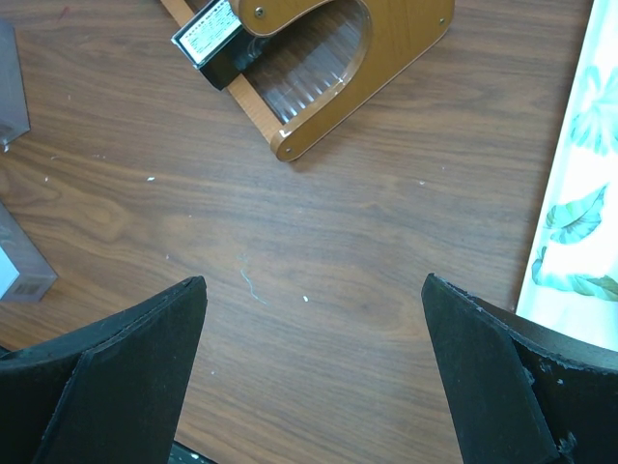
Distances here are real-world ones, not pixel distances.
Going straight from the spot at <321, 147> to the spot at <484, 158> covers 14 centimetres.
The camera is separated from the spot at <582, 254> by 27 centimetres.
Seen from the camera, the spot at <484, 158> lies at a depth of 31 centimetres.
The spot at <485, 235> lies at roughly 30 centimetres from the camera.
